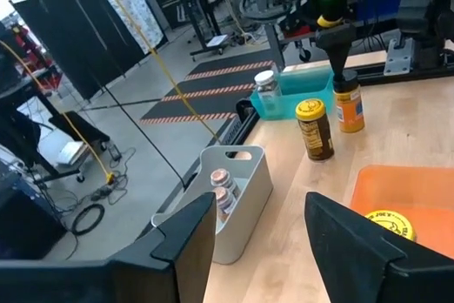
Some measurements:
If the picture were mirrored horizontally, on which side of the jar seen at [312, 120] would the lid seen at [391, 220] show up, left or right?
Left.
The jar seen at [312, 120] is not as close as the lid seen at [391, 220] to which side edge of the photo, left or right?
Right.
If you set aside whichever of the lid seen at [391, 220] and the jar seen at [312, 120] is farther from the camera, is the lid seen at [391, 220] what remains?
Yes.
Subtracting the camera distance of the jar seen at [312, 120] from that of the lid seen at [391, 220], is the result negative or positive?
Negative.
